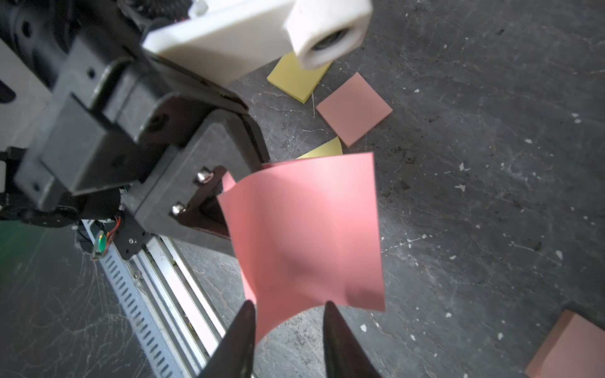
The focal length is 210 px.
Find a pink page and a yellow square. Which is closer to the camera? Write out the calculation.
Pink page: pixel (301, 211), depth ≈ 9.7 cm
Yellow square: pixel (295, 80), depth ≈ 33.1 cm
Compare the depths: 9.7 < 33.1
Closer to the camera: pink page
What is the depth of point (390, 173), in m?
0.285
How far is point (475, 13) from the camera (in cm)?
28.9
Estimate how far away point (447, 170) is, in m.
0.270
